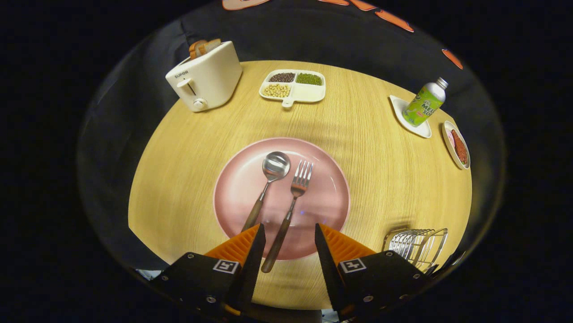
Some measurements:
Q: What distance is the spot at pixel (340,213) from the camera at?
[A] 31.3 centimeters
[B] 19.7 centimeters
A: B
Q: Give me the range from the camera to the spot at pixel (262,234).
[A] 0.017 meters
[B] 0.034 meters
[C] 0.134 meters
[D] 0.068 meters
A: C
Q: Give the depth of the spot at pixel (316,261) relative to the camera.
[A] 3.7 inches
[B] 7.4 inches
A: B
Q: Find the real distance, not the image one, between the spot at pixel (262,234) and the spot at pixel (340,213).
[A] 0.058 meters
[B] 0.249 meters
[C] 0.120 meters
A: C
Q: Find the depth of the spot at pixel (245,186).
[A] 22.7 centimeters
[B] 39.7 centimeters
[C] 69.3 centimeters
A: A
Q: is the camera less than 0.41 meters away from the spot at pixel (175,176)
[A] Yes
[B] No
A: A
